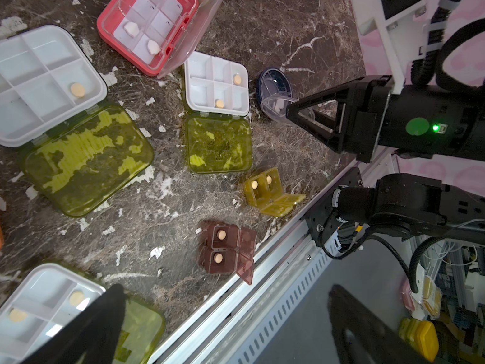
<question>I'm aiming for the white tray @ (30, 66): left or right from here?</question>
<answer>Left.</answer>
<question>If the hand keeps moving straight where it points, how far until the fingertips are level with the white tray @ (30, 66)? I need it in m.</question>
<answer>Approx. 0.127 meters.</answer>
<question>Am I supposed to move up or down in my camera frame to point at the white tray @ (30, 66)?</question>
<answer>Up.</answer>
